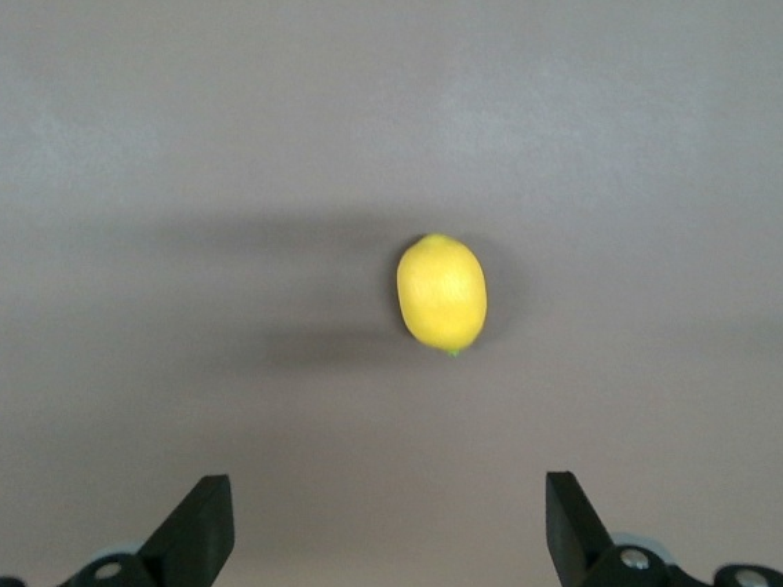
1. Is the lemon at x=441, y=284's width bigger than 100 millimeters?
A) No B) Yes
A
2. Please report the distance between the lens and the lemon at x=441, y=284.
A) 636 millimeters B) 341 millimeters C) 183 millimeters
B
